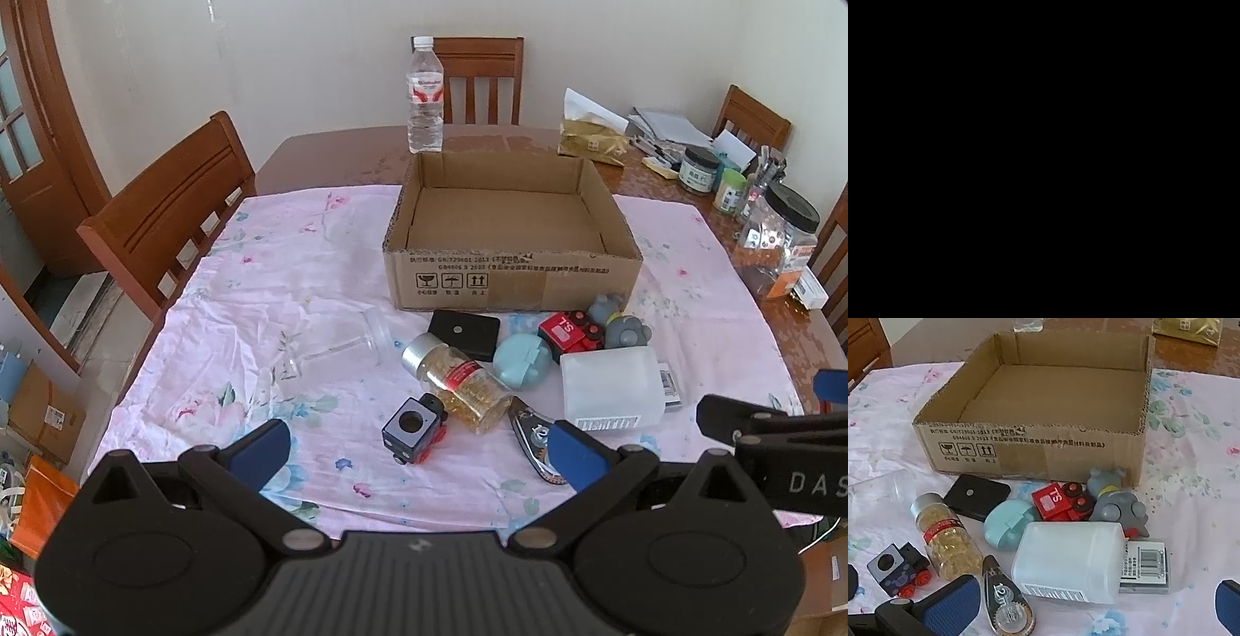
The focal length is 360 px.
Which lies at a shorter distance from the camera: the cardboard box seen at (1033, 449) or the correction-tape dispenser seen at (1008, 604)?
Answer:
the correction-tape dispenser
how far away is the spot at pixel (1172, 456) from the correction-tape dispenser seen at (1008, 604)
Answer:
~25.6 cm
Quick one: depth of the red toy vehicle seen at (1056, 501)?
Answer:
~35.4 cm
